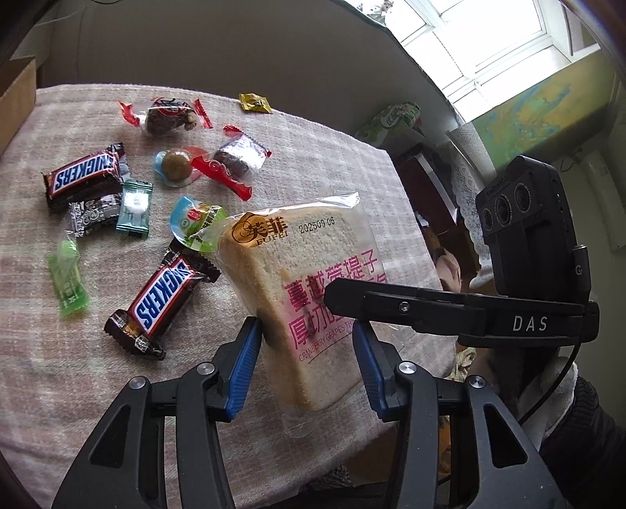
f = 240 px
### How far away does the surface at (x=284, y=152) sit from the point where this was shot? (in cm)
25.7 cm

### Say how much deeper the surface at (x=236, y=65) sits than the surface at (x=246, y=335). (in cm)
37.1 cm

### The surface at (x=124, y=292) nearer to the lens than the surface at (x=479, y=147)?
yes

### What distance separates the surface at (x=402, y=238) from the camera? (in cm)
34.8 cm

### The surface at (x=295, y=351) is how far from the camera? (in cm)
11.1 cm

### Distance from the surface at (x=284, y=152) to the surface at (x=246, y=335)? (in cm)
22.4 cm

